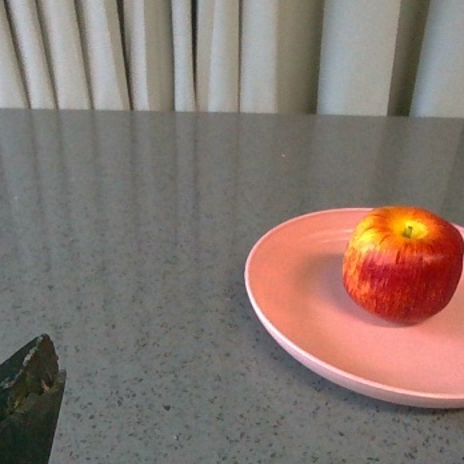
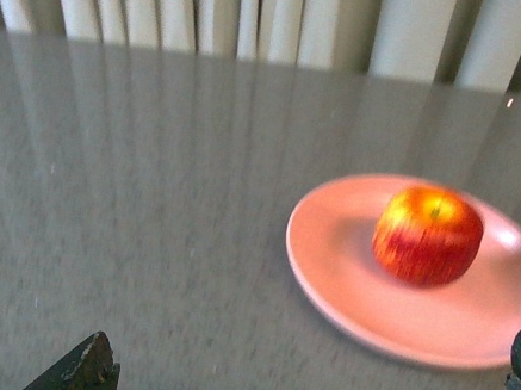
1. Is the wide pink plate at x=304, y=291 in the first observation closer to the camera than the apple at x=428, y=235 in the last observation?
Nope
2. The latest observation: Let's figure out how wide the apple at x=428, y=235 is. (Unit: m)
0.067
